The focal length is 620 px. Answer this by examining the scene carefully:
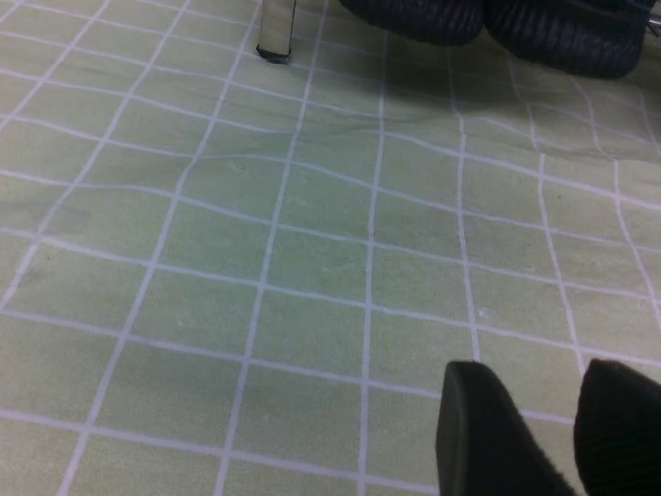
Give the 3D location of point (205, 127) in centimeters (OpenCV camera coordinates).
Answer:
(-6.9, -6.7, 34.2)

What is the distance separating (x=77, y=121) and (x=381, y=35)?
24.1cm

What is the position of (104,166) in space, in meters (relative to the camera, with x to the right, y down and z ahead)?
(-0.111, -0.040, 0.302)

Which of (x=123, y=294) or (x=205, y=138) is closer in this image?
(x=123, y=294)

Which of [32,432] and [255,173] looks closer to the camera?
[32,432]

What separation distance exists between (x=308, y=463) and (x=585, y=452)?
0.410 feet

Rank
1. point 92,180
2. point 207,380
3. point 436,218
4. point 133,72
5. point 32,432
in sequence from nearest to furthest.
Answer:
1. point 32,432
2. point 207,380
3. point 92,180
4. point 436,218
5. point 133,72

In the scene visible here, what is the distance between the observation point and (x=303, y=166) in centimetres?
33.5

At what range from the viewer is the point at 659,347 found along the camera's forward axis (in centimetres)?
29.7

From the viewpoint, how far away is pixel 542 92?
45.3 cm

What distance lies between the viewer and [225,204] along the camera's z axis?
0.301m

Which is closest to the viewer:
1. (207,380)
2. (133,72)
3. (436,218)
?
(207,380)

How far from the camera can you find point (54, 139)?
1.012ft

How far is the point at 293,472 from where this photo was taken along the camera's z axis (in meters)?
0.215

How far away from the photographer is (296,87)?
391 mm

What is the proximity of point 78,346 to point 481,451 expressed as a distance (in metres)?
0.184

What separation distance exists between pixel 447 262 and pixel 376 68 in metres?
0.180

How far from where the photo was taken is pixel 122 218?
0.280 meters

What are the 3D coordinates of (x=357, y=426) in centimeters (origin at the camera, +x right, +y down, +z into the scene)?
(1.0, 6.7, 23.3)

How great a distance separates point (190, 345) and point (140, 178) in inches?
3.97

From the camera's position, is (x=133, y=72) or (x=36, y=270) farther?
(x=133, y=72)

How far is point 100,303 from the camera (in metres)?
0.246

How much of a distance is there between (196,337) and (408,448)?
0.092 m
